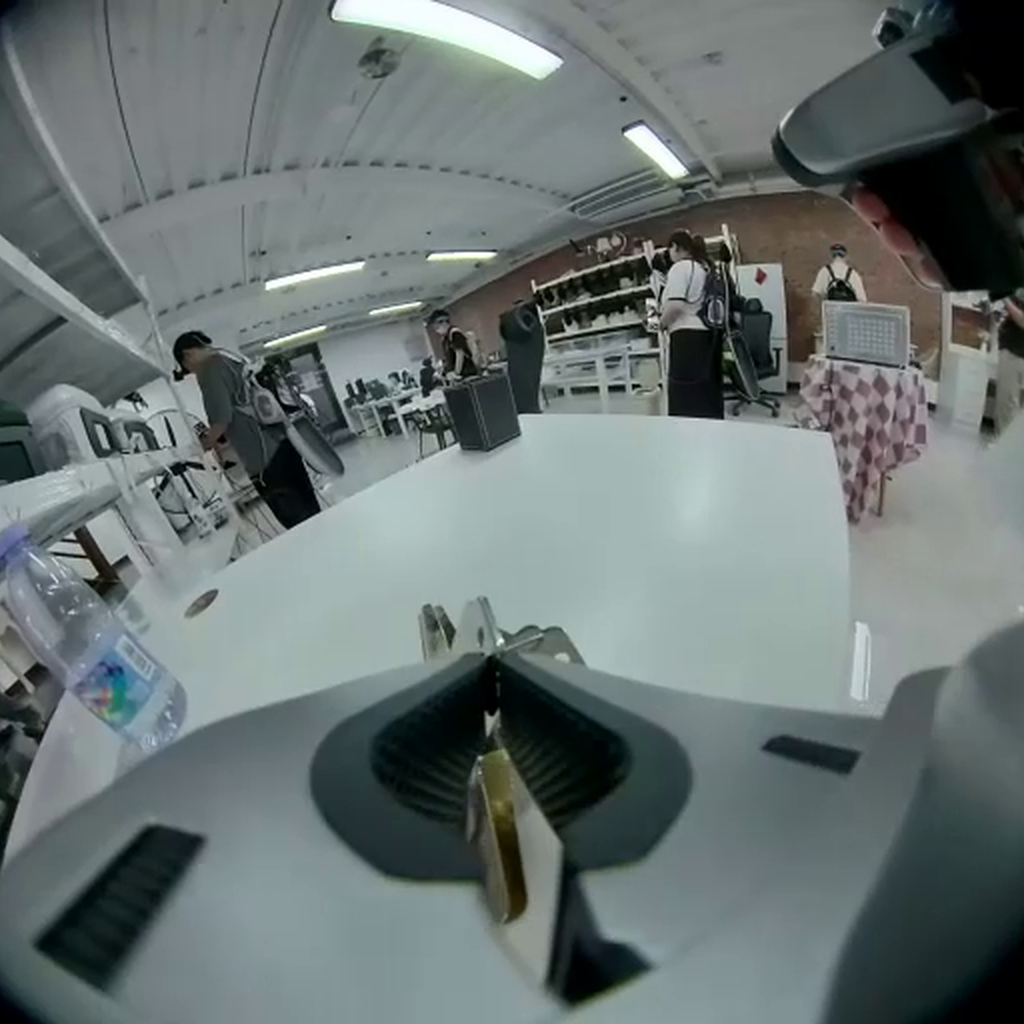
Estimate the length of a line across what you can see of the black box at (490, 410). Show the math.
Physical span ≈ 11.0 cm
Edge pixels: (453, 422), (513, 404)
Apparent span = √((513 − 453)² + (422 − 404)²) = 63 px
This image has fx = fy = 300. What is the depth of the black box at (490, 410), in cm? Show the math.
Distance from the camera = focal length × physical span ÷ apparent span = 300 × 11.0 ÷ 63 = 52.4 cm
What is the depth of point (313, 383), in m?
4.33
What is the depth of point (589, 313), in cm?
365.1
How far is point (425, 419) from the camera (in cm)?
307.7
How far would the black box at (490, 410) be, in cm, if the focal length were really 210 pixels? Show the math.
Distance from the camera = focal length × physical span ÷ apparent span = 210 × 11.0 ÷ 63 = 36.7 cm
